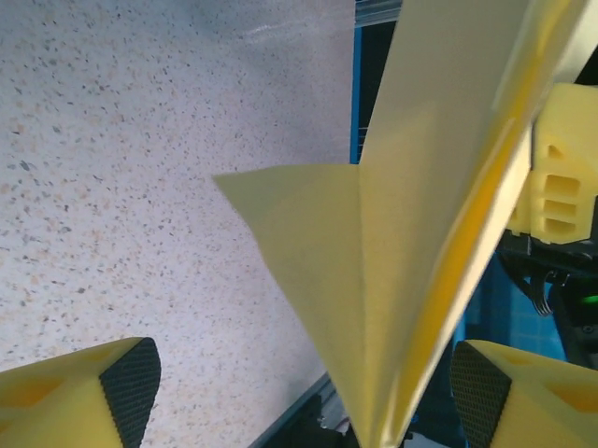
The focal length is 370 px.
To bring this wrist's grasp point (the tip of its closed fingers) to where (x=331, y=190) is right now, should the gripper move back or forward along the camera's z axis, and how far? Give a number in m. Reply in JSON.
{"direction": "forward", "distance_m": 0.025}

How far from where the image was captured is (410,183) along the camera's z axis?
10.3 centimetres

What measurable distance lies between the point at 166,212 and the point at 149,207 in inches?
0.66

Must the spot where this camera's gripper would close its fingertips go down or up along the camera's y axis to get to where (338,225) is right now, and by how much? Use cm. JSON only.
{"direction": "up", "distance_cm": 3.4}

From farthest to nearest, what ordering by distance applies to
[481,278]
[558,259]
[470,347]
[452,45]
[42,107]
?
[481,278]
[42,107]
[558,259]
[452,45]
[470,347]

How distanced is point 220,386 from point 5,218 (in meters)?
0.24

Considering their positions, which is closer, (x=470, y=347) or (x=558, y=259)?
(x=470, y=347)

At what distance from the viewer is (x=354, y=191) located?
116mm

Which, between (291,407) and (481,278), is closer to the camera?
(291,407)

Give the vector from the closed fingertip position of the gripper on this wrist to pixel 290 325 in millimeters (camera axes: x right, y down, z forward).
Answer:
(-13, 99, 384)

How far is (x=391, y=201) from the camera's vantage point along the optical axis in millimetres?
105

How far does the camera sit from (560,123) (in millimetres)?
109

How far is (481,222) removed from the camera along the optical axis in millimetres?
90

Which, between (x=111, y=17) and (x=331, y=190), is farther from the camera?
(x=111, y=17)

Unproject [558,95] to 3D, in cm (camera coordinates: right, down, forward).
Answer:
(7.9, -3.9, 10.9)

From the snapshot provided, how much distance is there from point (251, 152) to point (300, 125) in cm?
13.7

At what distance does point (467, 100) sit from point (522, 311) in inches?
26.07

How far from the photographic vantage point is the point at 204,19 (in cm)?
30.2

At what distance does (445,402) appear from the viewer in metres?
0.67

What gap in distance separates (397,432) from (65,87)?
8.90 inches

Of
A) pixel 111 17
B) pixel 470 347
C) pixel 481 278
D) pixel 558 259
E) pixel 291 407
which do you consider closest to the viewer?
pixel 470 347

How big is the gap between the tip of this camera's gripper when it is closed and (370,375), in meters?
0.02

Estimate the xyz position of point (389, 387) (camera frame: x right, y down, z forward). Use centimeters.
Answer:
(2.3, 4.3, 9.4)

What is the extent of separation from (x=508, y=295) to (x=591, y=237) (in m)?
0.59

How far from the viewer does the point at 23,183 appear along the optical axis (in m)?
0.18

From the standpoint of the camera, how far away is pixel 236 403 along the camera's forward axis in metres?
0.36

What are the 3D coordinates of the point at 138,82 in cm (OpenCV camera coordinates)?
(-10.8, -9.5, 24.3)
